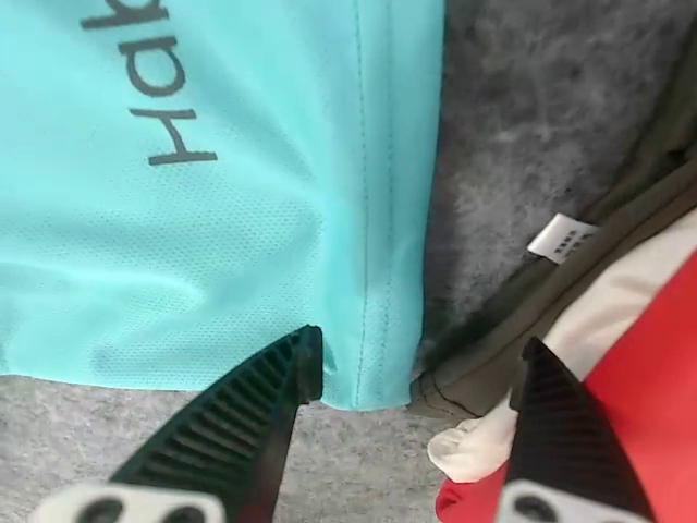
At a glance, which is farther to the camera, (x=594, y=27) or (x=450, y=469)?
(x=450, y=469)

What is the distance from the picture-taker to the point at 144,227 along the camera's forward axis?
0.433ft

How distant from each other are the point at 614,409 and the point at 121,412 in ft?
0.615

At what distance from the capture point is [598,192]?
133mm

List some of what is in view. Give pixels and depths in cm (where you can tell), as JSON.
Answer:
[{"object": "dark olive cloth", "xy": [490, 353], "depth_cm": 14.1}, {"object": "red shirt", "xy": [653, 328]}, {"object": "small white label", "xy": [560, 236], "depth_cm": 12.6}]

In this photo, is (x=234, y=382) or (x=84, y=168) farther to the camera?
(x=84, y=168)

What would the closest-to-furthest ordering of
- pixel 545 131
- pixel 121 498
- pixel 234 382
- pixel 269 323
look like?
1. pixel 121 498
2. pixel 234 382
3. pixel 545 131
4. pixel 269 323

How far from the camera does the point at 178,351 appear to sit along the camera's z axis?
15.3cm

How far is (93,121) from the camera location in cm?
11.9

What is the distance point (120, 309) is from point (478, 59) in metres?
0.123

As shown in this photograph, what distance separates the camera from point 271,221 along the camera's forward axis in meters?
0.131

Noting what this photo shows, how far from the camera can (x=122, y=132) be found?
0.120 metres

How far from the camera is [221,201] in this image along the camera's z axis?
0.421ft

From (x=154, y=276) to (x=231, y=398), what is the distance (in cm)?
5.4

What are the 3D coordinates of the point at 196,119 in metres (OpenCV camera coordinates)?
(-0.038, -0.034, 0.116)

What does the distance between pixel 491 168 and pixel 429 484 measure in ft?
0.496

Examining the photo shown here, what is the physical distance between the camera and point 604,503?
74 mm

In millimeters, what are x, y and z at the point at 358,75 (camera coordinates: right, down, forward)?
(0, -39, 103)
